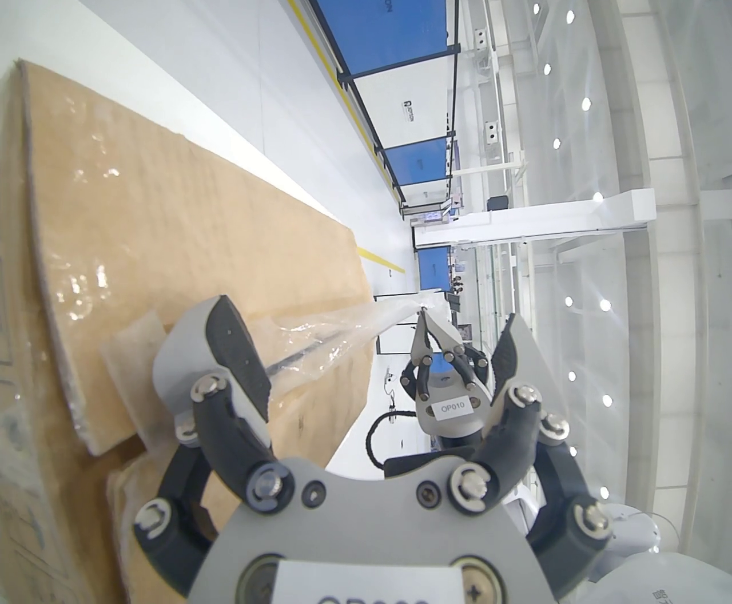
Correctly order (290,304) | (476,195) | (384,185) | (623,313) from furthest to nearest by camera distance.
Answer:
(476,195) → (623,313) → (384,185) → (290,304)

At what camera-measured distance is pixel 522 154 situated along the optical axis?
5848 mm

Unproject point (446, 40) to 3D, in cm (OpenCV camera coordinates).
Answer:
(61.2, -217.0, 213.6)

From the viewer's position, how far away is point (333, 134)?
235.1 cm

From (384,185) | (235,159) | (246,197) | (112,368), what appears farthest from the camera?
(384,185)

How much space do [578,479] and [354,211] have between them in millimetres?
2947

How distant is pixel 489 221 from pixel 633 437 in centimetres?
494.9

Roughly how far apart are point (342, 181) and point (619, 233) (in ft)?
18.443

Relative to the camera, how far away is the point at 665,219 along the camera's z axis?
4028 mm

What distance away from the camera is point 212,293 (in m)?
0.136

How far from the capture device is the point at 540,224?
17.519 feet

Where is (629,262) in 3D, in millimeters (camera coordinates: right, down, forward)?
(4806, -735, 4854)

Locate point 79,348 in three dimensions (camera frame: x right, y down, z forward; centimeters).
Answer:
(-9.5, 1.5, 8.2)

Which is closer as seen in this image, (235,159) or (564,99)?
(235,159)

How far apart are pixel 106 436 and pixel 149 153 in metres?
0.107

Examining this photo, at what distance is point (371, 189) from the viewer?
3.476 m

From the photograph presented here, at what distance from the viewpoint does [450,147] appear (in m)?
3.745

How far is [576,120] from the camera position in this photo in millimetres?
5167

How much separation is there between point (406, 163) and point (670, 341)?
513.8 cm

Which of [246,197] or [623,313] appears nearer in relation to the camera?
[246,197]

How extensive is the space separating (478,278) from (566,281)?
1.959 m

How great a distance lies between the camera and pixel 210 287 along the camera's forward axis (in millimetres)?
135

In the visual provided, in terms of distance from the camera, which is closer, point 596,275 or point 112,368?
point 112,368
